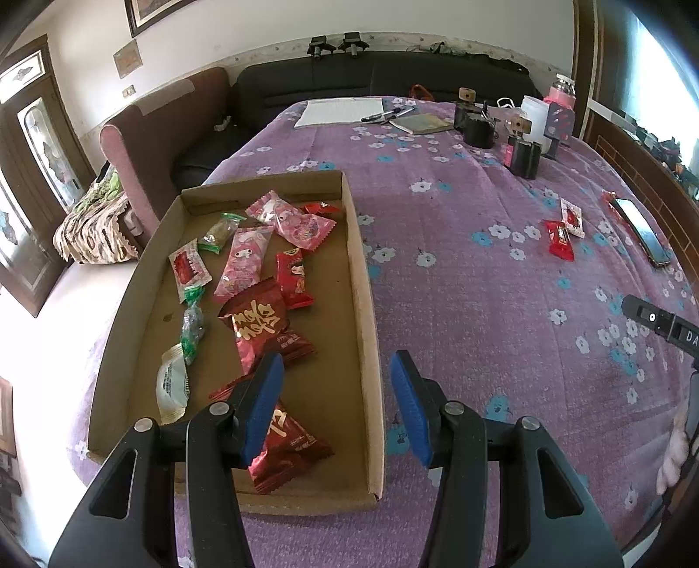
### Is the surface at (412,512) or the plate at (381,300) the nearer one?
not in this picture

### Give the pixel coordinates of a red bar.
(560,239)

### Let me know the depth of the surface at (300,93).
118.3 centimetres

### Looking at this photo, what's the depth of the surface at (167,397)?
14.8 centimetres

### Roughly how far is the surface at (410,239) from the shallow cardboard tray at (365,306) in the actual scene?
10.6 centimetres

